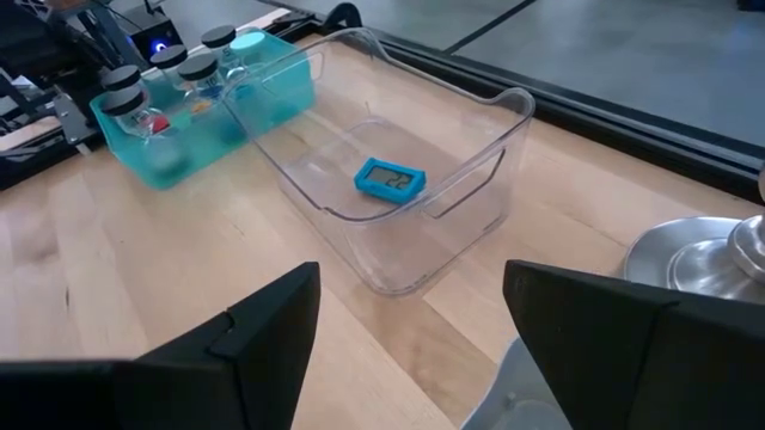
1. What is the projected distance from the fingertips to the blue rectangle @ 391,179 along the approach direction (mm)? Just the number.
274
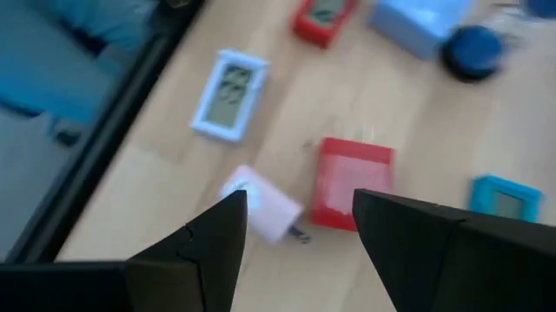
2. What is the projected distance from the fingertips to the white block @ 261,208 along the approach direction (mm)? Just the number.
40
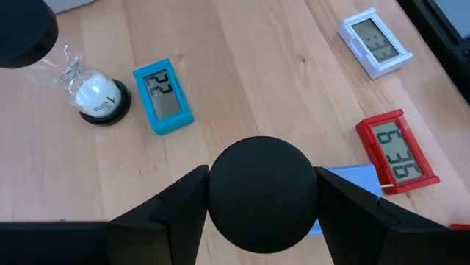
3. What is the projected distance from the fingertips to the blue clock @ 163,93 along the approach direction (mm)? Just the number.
112
